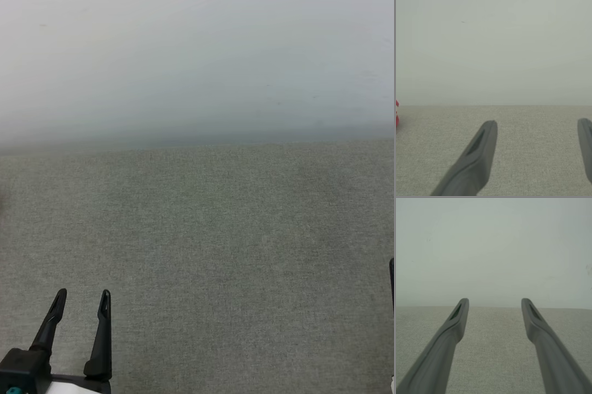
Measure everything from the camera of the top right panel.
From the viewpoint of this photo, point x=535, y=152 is 30 cm away.
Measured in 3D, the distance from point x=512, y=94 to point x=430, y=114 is 27 cm.
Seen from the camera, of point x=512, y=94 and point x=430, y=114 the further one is point x=512, y=94.
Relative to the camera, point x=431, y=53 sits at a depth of 61 cm.
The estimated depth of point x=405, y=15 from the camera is 58 cm.
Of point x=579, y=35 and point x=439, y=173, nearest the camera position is point x=439, y=173.
